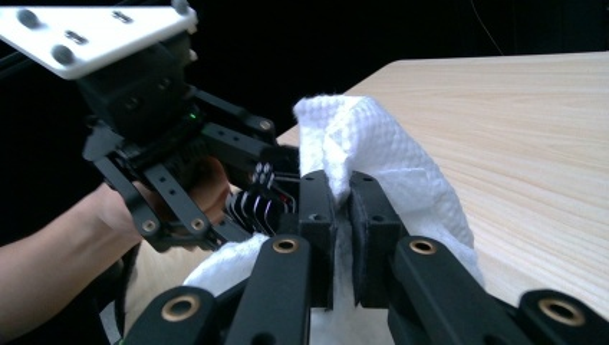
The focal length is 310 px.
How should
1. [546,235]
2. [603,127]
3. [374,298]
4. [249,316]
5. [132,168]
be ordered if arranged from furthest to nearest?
[603,127] → [546,235] → [132,168] → [374,298] → [249,316]

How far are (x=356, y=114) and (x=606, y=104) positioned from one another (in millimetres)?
315

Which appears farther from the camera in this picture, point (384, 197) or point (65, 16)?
point (65, 16)

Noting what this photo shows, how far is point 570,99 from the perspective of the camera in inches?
12.26

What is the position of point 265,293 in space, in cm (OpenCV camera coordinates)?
(-0.7, 2.1, 5.4)

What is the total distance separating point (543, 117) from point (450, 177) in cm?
11.6

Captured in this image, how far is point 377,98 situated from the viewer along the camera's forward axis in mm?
530

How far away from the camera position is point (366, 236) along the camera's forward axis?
7.2cm

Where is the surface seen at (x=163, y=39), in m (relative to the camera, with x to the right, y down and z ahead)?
(-0.060, -0.057, 0.133)

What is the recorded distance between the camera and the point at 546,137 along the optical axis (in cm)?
28.6

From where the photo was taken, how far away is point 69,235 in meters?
0.253

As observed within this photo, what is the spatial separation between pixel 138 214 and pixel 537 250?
24.4cm

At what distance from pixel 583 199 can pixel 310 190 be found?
239 mm

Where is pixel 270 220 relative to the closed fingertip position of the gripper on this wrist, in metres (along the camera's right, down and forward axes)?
(-0.023, 0.014, 0.023)

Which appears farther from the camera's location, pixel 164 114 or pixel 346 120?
pixel 164 114

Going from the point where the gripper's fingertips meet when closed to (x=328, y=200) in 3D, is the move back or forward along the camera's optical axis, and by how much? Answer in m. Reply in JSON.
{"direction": "back", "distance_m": 0.029}

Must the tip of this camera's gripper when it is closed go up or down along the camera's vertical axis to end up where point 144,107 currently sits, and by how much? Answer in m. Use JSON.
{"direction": "up", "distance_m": 0.039}

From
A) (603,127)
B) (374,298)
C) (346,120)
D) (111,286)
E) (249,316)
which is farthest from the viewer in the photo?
(111,286)

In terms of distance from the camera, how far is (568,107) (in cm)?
30.6

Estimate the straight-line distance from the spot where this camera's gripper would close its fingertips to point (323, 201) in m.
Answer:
0.031

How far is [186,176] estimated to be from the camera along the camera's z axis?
0.187 m

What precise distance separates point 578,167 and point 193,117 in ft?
0.948

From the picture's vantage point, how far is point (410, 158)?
0.119 metres

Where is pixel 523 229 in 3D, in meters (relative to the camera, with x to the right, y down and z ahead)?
(0.158, 0.041, 0.223)

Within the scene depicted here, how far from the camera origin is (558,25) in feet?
3.203

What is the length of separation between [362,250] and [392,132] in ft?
0.183
